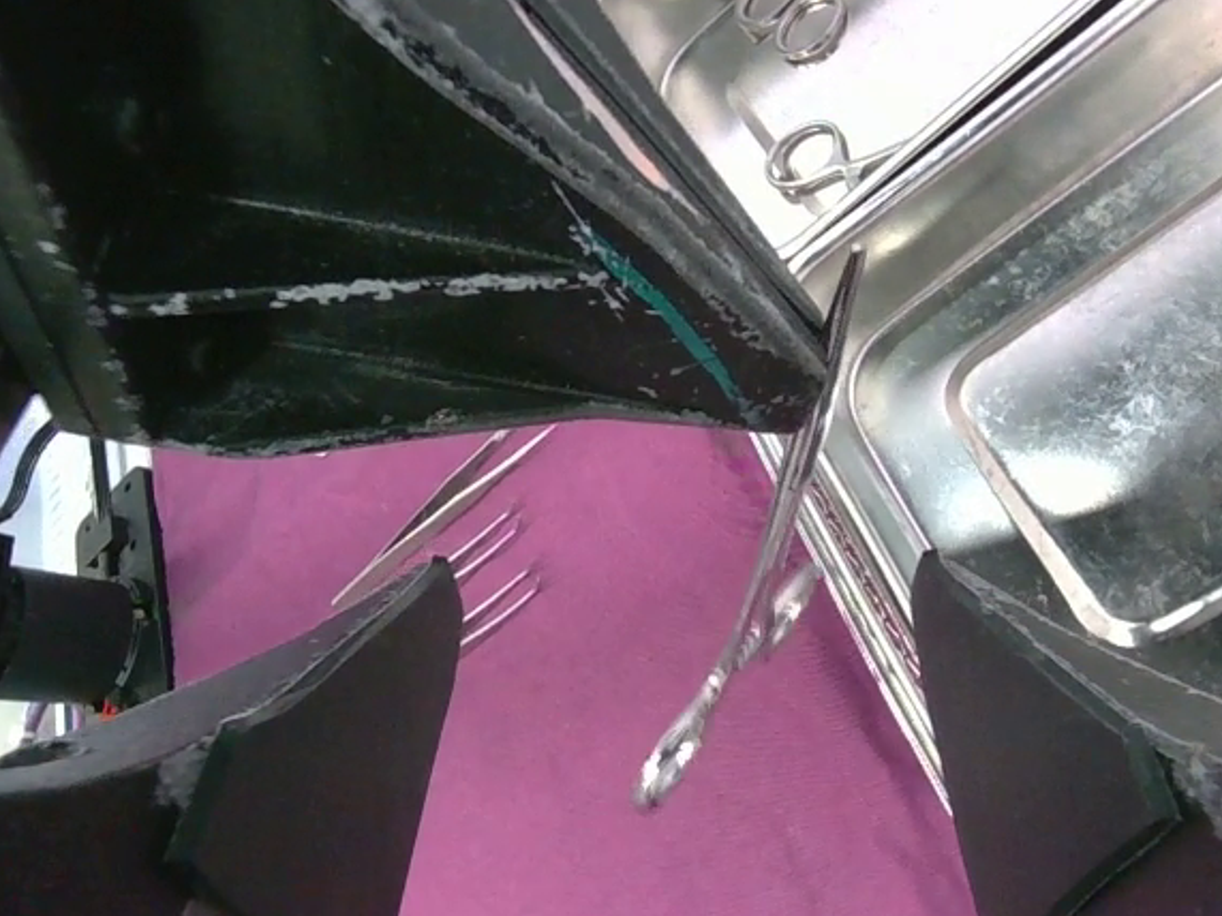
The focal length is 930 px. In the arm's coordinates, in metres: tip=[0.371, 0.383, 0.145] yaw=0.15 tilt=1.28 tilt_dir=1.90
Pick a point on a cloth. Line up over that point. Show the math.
Cloth: pixel (782, 880)
Where the gripper would land: (923, 672)
Error right in the image ≈ -0.047 m
Error up in the image ≈ -0.055 m
Image right, in the arm's axes = (cos(yaw), sin(yaw)) = (cos(0.15), sin(0.15)) = (0.989, 0.149)
Image up, in the arm's axes = (-sin(yaw), cos(yaw)) = (-0.149, 0.989)
Move = error right × image right + error up × image up = -0.047 × (0.989, 0.149) + (-0.055) × (-0.149, 0.989) = (-0.038, -0.061) m
Goal = tip + move = (0.371, 0.383) + (-0.038, -0.061) = (0.333, 0.322) m
Distance to move = √((-0.038)² + (-0.061)²) = 0.072 m
Lined up to begin with (within 0.02 m)? 0.072 ≥ 0.02, so no
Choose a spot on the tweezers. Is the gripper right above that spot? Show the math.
Tweezers: pixel (467, 484)
Where the gripper would land: (923, 672)
Error right in the image ≈ -0.182 m
Error up in the image ≈ 0.087 m
Image right, in the arm's axes = (cos(yaw), sin(yaw)) = (cos(0.15), sin(0.15)) = (0.989, 0.149)
Image up, in the arm's axes = (-sin(yaw), cos(yaw)) = (-0.149, 0.989)
Move = error right × image right + error up × image up = -0.182 × (0.989, 0.149) + 0.087 × (-0.149, 0.989) = (-0.193, 0.059) m
Goal = tip + move = (0.371, 0.383) + (-0.193, 0.059) = (0.178, 0.442) m
Distance to move = √((-0.193)² + 0.059²) = 0.202 m
Lined up (within 0.02 m)? 0.202 ≥ 0.02, so no
